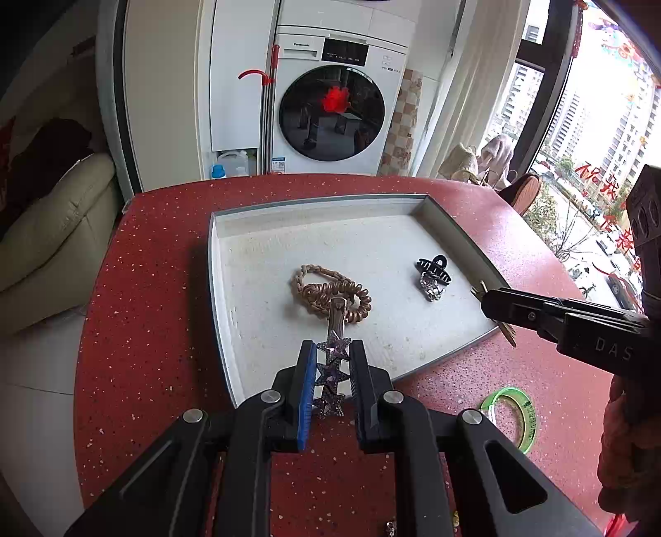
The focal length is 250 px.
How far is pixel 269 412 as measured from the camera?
0.072 meters

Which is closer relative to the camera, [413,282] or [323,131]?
[413,282]

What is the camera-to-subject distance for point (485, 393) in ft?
0.636

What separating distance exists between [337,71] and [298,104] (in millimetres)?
231

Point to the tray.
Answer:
[219, 289]

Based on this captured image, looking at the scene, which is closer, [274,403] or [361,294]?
[274,403]

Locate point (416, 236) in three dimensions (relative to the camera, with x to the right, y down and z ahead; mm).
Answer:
(109, -61, 319)

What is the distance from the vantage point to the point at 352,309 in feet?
0.735

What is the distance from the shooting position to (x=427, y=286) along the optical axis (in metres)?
0.259

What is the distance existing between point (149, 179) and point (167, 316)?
0.840 metres

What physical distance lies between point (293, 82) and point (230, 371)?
1.111 metres

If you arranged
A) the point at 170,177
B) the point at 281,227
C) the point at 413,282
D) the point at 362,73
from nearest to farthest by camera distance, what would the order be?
the point at 413,282, the point at 281,227, the point at 170,177, the point at 362,73

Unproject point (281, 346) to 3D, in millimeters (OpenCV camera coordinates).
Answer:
(-41, 51, 198)

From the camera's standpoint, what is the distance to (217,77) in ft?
2.344

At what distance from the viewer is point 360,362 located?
10.3 cm

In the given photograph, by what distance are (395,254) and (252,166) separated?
3.543 ft

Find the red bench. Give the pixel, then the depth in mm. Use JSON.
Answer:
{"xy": [136, 331], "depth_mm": 183}

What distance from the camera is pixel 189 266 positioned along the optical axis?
0.240 meters

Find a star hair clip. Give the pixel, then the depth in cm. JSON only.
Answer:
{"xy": [331, 372], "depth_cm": 12.3}

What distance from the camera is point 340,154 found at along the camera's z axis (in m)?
1.154
